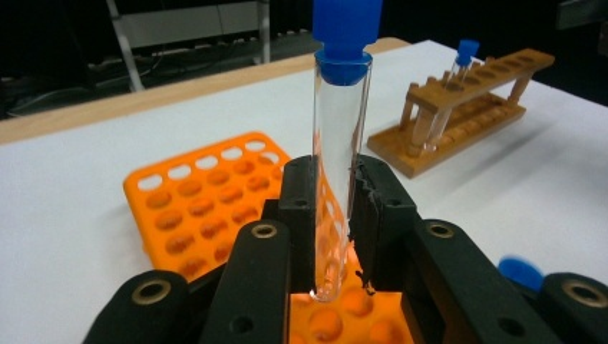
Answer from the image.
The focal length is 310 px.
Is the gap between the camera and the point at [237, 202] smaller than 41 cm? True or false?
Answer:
true
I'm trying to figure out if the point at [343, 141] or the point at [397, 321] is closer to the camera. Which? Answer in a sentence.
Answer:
The point at [343, 141] is in front.
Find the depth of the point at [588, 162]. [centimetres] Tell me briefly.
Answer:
36.3 cm.
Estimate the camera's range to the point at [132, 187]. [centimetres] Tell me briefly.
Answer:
Approximately 22.9 cm.
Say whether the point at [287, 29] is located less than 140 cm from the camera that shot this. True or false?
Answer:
false
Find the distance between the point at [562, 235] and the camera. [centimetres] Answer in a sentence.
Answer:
I'd say 27.8 cm.
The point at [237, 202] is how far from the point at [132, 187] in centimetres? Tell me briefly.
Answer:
roughly 8.0 cm
